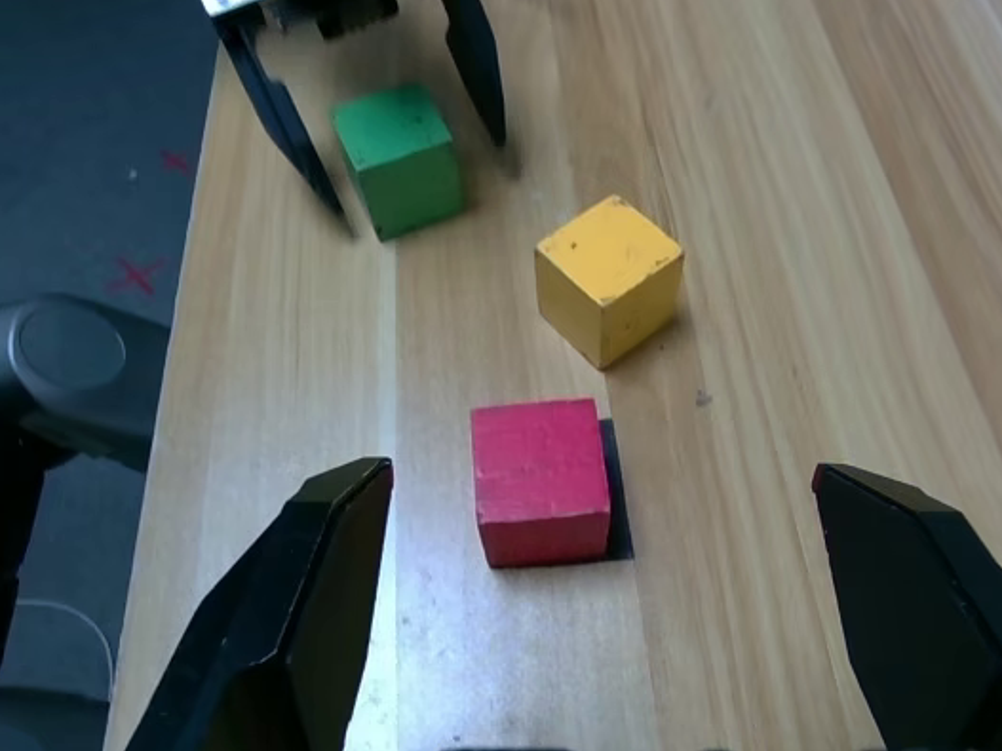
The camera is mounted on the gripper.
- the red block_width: 4 cm
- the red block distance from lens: 23 cm
